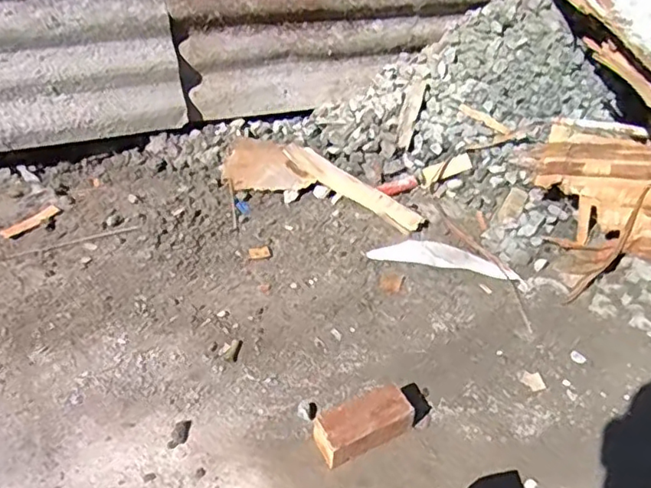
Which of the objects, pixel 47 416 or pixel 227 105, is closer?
pixel 47 416

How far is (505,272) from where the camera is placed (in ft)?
2.912

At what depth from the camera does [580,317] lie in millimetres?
829

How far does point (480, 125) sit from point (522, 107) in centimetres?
8.3

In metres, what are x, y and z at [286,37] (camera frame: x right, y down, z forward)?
(-0.075, -0.402, 1.137)

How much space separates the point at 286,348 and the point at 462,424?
0.776 feet

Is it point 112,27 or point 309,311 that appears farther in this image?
point 112,27

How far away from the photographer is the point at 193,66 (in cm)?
107.5

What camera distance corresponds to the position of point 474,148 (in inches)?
41.37

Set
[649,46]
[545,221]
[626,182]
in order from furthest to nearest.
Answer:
[545,221], [626,182], [649,46]

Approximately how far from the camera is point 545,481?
0.640 meters

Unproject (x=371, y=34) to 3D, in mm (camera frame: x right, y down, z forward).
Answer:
(95, -430, 1194)

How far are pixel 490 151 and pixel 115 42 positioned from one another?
0.686 metres

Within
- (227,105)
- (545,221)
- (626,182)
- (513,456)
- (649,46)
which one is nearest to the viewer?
(513,456)

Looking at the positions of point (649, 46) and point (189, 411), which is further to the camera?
point (649, 46)

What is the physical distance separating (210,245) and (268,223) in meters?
0.107

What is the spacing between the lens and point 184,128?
42.05 inches

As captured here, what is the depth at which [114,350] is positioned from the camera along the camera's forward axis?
2.407 ft

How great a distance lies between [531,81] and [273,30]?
49.6 cm

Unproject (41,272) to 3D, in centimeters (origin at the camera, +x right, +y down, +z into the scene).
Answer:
(-40.4, 4.1, 83.1)

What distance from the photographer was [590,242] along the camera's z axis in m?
0.887

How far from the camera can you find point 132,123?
1.032m

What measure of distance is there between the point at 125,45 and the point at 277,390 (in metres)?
0.680
